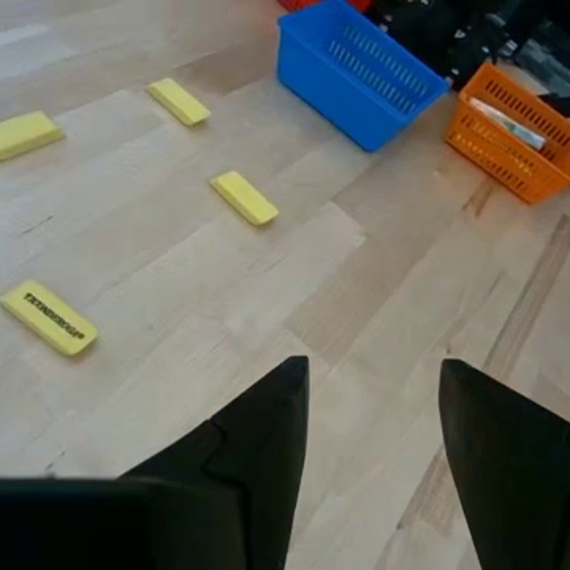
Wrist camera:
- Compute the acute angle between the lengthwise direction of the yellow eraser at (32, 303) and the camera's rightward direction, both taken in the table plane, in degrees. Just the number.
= 34
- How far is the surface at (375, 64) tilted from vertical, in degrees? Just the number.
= 13
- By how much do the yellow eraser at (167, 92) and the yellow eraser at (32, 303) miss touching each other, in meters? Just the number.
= 0.198
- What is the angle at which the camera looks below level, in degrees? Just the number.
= 52
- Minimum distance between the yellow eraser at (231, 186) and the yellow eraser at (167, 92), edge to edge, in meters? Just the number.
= 0.061
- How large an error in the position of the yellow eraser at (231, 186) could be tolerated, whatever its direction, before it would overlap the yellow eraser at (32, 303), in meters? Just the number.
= 0.149
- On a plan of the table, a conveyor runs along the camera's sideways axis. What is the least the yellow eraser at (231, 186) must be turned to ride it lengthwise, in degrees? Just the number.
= 44
